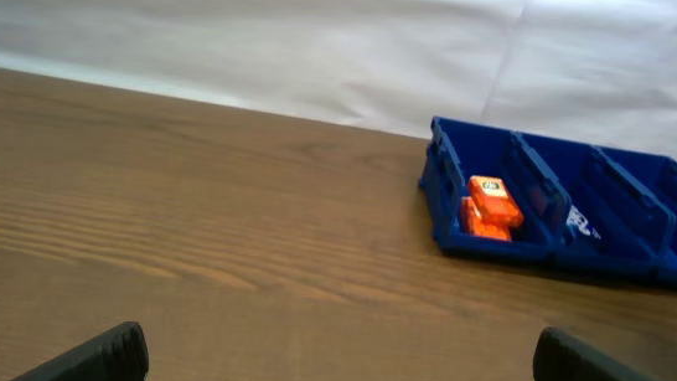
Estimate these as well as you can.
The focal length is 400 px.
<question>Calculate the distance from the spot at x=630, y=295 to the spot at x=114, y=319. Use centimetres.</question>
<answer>44.9 cm</answer>
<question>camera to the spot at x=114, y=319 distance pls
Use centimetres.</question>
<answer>26.6 cm</answer>
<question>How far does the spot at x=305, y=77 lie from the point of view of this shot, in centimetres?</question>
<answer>57.2 cm</answer>
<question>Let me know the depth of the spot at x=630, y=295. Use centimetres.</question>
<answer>38.5 cm</answer>
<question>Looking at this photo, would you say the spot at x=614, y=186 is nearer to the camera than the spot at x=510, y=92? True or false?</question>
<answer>true</answer>
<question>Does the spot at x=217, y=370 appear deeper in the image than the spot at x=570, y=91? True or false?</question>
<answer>false</answer>
